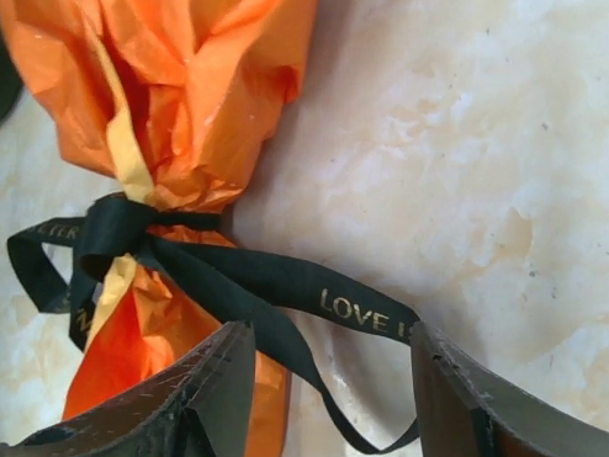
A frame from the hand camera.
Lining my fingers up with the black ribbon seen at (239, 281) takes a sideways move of 0.042 m to the left.
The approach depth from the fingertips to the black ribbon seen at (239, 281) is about 0.065 m.
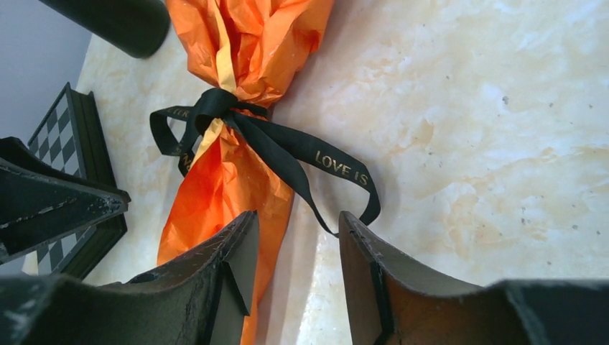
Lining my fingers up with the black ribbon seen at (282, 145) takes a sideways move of 0.015 m to the left.
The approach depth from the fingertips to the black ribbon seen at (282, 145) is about 0.109 m.
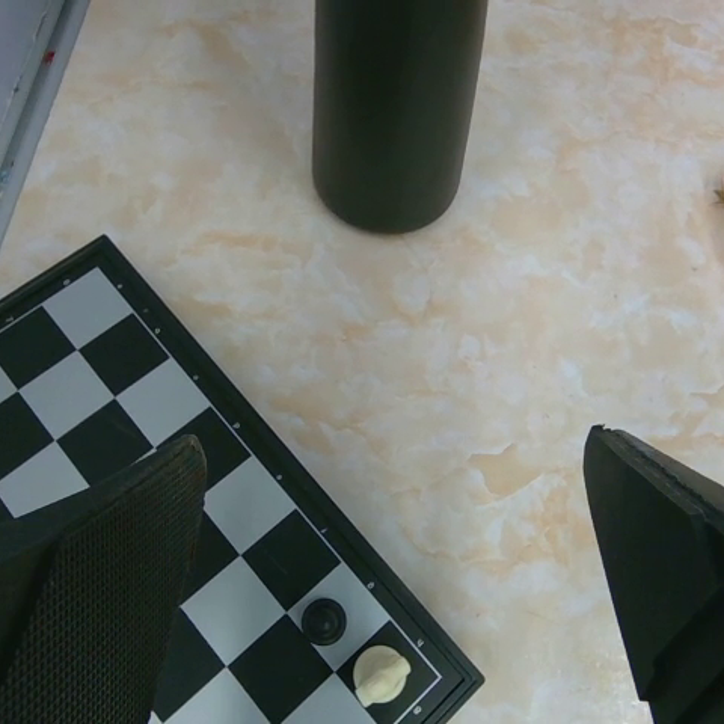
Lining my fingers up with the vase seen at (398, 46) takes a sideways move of 0.002 m to the left.
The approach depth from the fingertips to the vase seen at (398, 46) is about 0.225 m.
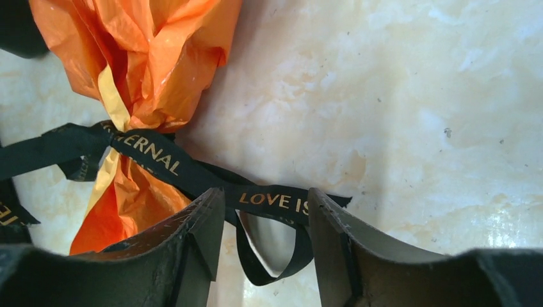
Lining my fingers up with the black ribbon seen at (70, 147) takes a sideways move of 0.149 m to the left.
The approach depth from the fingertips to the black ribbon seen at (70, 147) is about 0.059 m.
